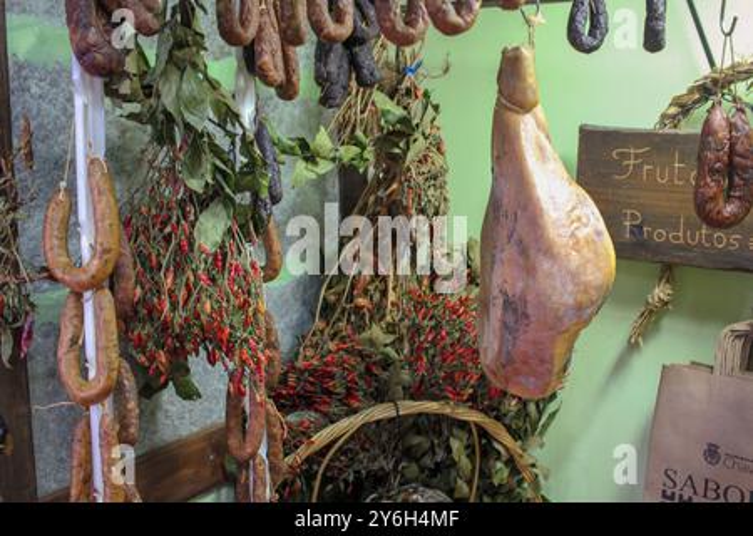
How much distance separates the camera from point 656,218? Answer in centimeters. 297.9 centimeters
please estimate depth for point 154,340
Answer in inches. 86.0 inches
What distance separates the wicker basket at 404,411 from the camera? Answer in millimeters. 2825 millimeters
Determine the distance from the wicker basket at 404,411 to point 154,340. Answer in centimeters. 81.6 centimeters
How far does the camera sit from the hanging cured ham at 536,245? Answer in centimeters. 197.0 centimeters
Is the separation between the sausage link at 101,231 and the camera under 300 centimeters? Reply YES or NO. YES
